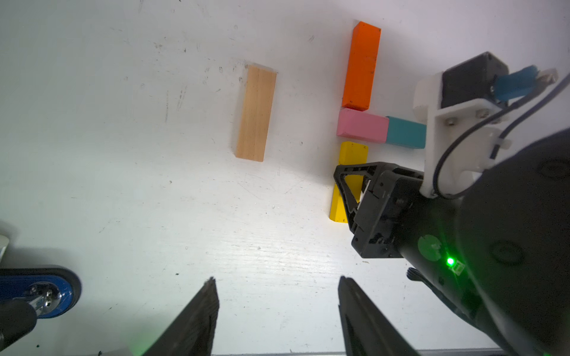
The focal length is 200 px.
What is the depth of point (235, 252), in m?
0.221
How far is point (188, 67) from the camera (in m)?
0.197
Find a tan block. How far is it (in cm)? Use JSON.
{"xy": [256, 111], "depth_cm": 20.7}
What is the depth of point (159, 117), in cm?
19.5
